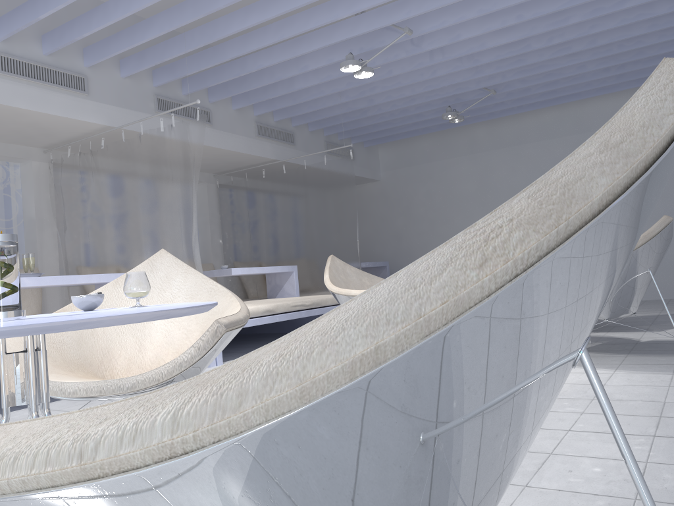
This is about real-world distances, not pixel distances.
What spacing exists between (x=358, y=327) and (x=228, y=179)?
7.37 m

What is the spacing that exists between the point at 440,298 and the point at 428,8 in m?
4.32

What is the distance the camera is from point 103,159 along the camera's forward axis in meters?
4.96

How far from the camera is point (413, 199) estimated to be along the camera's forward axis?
866 cm

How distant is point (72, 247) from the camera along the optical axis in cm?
518

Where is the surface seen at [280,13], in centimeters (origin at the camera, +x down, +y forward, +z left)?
(-168, 411, 40)

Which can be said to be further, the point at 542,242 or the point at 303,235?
the point at 303,235

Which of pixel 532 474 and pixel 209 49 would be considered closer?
pixel 532 474

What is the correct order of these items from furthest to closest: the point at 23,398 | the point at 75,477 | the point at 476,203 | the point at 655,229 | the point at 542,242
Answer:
the point at 476,203 → the point at 655,229 → the point at 23,398 → the point at 542,242 → the point at 75,477

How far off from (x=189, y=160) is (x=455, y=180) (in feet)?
15.6

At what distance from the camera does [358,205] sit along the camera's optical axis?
917cm

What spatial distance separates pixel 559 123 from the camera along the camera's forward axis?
7.54m

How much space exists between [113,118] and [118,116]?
0.18ft

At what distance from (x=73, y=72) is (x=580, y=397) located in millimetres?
4326

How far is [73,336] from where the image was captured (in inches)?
90.1

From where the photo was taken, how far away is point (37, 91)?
4.39 metres

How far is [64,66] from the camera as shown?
461 cm

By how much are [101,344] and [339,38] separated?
10.8 ft

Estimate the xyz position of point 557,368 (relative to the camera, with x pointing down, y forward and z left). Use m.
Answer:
(0.11, 0.54, -0.20)

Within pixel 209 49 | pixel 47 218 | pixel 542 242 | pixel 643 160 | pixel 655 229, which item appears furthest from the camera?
pixel 47 218

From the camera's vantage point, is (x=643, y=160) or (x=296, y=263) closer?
(x=643, y=160)

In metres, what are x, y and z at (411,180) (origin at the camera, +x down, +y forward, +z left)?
(-1.07, 8.67, -1.10)

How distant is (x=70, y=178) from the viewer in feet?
17.1
